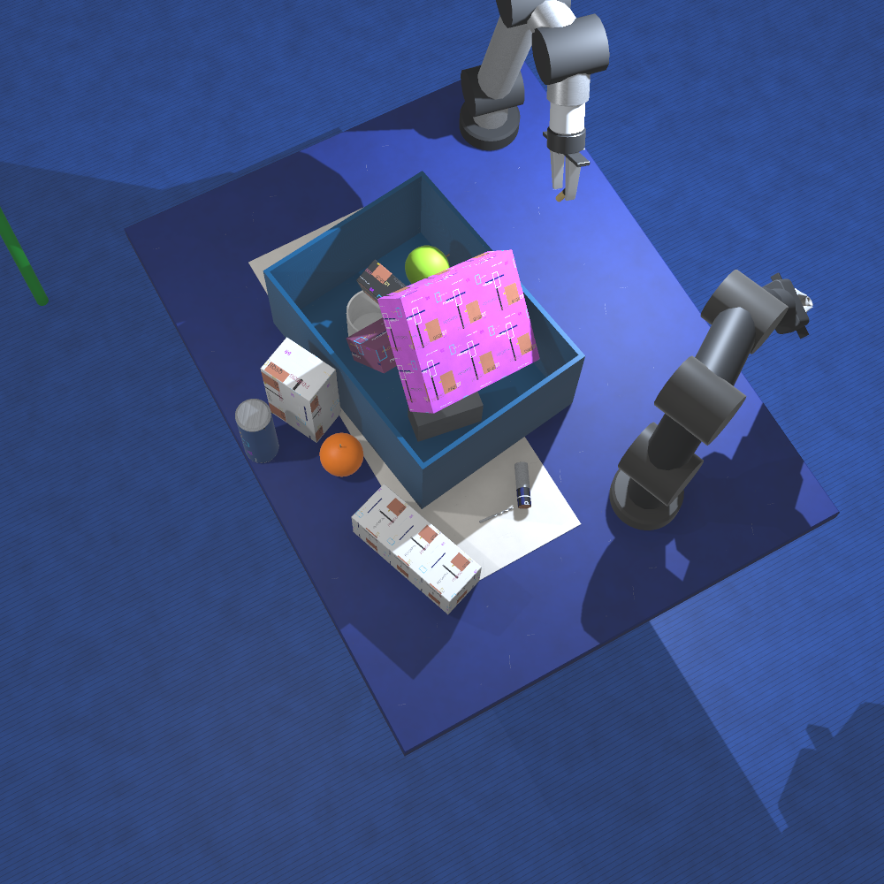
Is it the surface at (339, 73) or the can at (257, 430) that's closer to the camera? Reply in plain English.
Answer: Of the surface at (339, 73) and the can at (257, 430), the lower depth value goes to the can at (257, 430).
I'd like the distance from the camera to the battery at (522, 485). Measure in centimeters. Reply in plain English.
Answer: From the look of it, the battery at (522, 485) is 205 cm from the camera.
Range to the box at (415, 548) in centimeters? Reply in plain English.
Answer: In camera coordinates, the box at (415, 548) has a depth of 196 cm.
